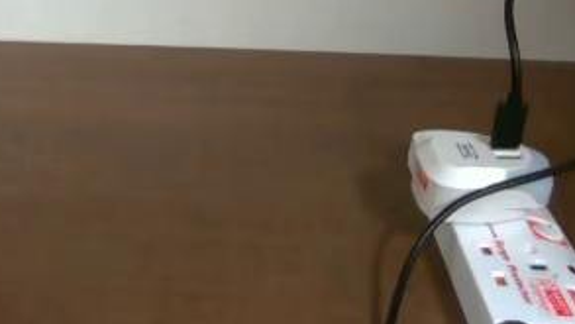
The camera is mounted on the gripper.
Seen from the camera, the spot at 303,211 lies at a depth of 16.3 in.
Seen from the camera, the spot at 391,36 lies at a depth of 24.9 in.
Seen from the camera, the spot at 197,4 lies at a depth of 23.5 in.
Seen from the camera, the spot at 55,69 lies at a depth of 21.8 in.
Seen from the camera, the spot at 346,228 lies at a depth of 15.8 in.
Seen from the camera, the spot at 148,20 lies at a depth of 23.7 in.
